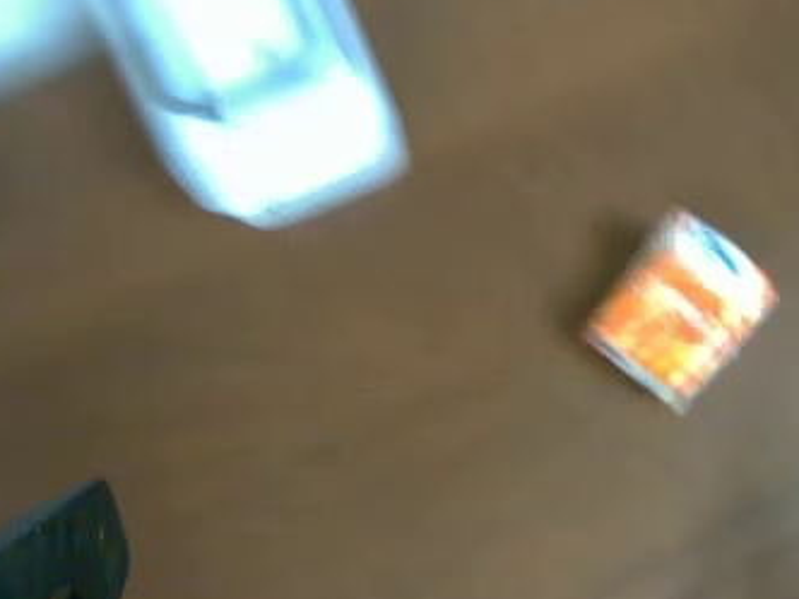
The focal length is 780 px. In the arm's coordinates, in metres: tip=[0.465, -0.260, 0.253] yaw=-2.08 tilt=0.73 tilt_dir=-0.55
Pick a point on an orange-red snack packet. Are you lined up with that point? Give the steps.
Orange-red snack packet: pixel (689, 301)
Spot straight below the gripper: (486, 475)
Offset right in the picture ≈ 0.088 m
Offset up in the picture ≈ 0.074 m
Picture right, in the arm's axes = (cos(yaw), sin(yaw)) = (cos(-2.08), sin(-2.08)) = (-0.487, -0.873)
Picture up, in the arm's axes = (-sin(yaw), cos(yaw)) = (0.873, -0.487)
Move = offset right × picture right + offset up × picture up = 0.088 × (-0.487, -0.873) + 0.074 × (0.873, -0.487) = (0.022, -0.113) m
Goal = tip + move = (0.465, -0.260) + (0.022, -0.113) = (0.487, -0.373) m
Distance to move = √(0.022² + (-0.113)²) = 0.115 m
Lined up (within 0.02 m)? 0.115 ≥ 0.02, so no
